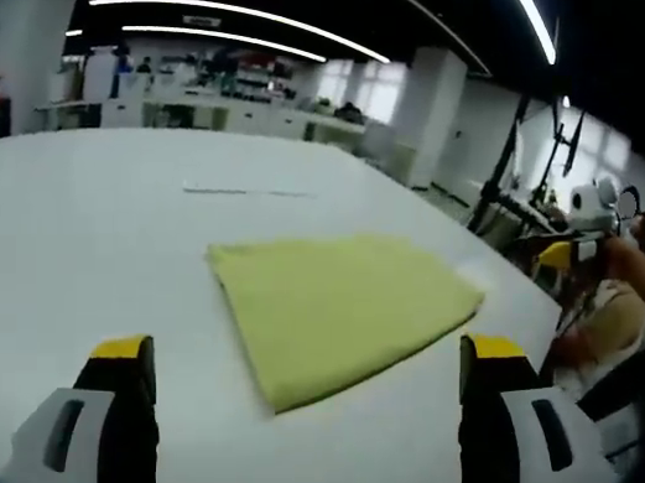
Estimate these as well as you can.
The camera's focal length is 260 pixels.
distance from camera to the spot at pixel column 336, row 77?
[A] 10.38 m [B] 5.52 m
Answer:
B
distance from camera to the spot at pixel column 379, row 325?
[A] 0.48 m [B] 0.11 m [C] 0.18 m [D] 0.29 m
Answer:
D
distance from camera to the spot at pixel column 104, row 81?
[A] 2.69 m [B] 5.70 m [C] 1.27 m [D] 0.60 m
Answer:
C
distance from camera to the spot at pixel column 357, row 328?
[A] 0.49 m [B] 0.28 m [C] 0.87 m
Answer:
B
